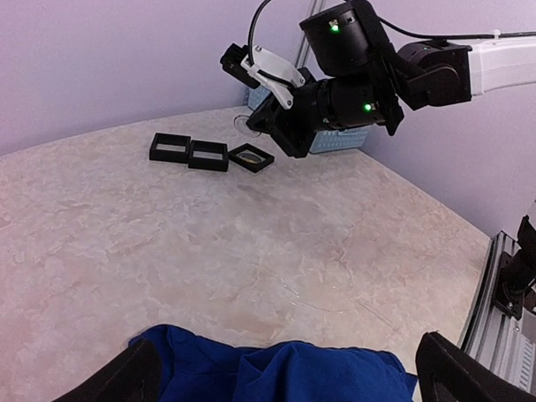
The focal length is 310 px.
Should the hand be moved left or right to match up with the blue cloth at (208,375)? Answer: left
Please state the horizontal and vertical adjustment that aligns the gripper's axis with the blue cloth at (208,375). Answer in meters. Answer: left by 0.065 and down by 0.156
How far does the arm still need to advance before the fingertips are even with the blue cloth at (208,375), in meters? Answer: 0.089
